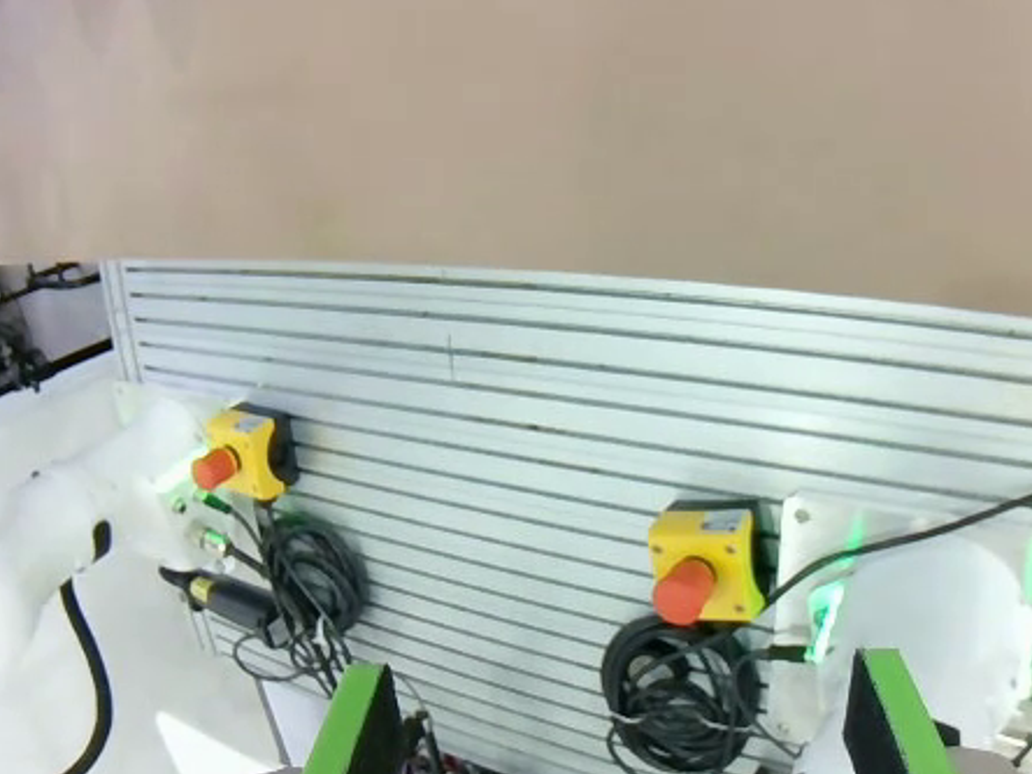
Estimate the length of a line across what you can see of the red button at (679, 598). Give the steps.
Actual size ~ 4.6 cm
Edges: (668, 619), (699, 562)
Apparent size = sqrt((699 - 668)**2 + (619 - 562)**2) = 65 px
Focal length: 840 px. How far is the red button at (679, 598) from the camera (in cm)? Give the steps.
Depth = focal length * actual size / apparent size = 840 * 4.6 / 65 = 59.4 cm
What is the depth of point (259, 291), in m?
0.774
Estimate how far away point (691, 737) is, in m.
0.714
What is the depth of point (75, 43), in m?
0.565
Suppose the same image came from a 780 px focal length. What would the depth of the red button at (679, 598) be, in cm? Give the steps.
Depth = focal length * actual size / apparent size = 780 * 4.6 / 65 = 55.2 cm
